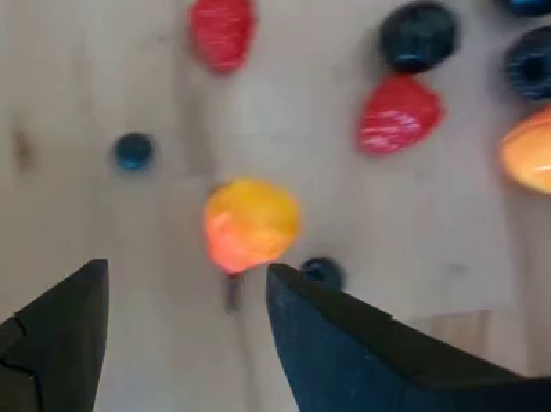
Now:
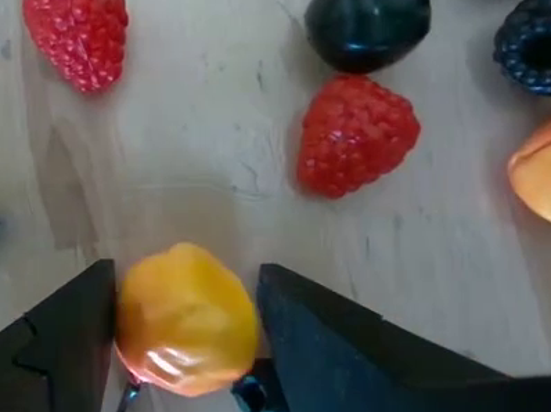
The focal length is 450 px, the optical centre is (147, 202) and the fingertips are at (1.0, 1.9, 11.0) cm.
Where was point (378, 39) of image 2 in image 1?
[422, 54]
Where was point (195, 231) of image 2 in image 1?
[283, 169]
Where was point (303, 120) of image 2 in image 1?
[364, 102]
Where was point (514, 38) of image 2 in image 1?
[517, 57]
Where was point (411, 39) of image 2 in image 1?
[443, 55]
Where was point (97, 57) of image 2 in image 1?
[237, 49]
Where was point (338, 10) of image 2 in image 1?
[399, 32]
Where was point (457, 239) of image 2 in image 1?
[458, 190]
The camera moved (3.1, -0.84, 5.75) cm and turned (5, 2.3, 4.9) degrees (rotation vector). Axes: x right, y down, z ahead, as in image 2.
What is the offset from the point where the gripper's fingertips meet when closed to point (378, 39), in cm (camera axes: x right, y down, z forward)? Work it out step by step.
Same point in image 1: (422, 54)
Lens distortion: small
Without the rotation = (422, 54) rotated by (-5, -2.3, -4.9) degrees = (380, 78)
Disparity in y = 78 - 39 = 39 px
Pixels from centre = 78 - 202 = -124 px
Depth = (focal length * move down - pixels from centre * move ahead) / disparity = (450 * (-0.84) - (-124) * 5.75) / 39 = (-378 - (-713)) / 39 = 335 / 39 = 8.6 cm
Right of the camera = (x - centre x) * depth / focal length = (378 - 147) * 8.6 / 450 = 4.4 cm
Down from the camera = (y - centre y) * depth / focal length = (39 - 202) * 8.6 / 450 = -3.1 cm
Offset = (right, down, depth) - fingertips = (4.4, -3.1, 8.6) - (1.0, 1.9, 11.0) = (3.4, -5.0, -2.4) cm
Between the fingers? no
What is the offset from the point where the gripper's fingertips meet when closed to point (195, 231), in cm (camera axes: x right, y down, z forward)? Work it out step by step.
Same point in image 1: (283, 169)
Lens distortion: small
Without the rotation = (283, 169) rotated by (-5, -2.3, -4.9) degrees = (261, 198)
Disparity in x = 261 - 195 = 66 px
Pixels from centre = 261 - 147 = 114 px
Depth = (focal length * move right - pixels from centre * move ahead) / disparity = (450 * 3.1 - 114 * 5.75) / 66 = (1395 - 655.5) / 66 = 739.5 / 66 = 11.2 cm
Right of the camera = (x - centre x) * depth / focal length = (195 - 147) * 11.2 / 450 = 1.2 cm
Down from the camera = (y - centre y) * depth / focal length = (231 - 202) * 11.2 / 450 = 0.7 cm
Offset = (right, down, depth) - fingertips = (1.2, 0.7, 11.2) - (1.0, 1.9, 11.0) = (0.2, -1.2, 0.2) cm
Between the fingers? maybe
